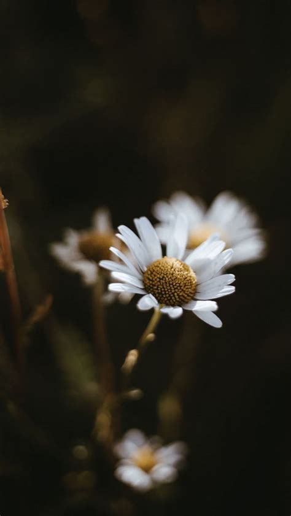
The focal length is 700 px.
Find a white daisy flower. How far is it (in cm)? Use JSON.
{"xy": [172, 271], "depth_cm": 19.7}
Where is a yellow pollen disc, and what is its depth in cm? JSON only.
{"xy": [170, 281], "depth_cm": 19.3}
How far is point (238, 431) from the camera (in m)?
0.275
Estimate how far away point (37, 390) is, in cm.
25.6
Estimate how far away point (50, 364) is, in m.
0.270
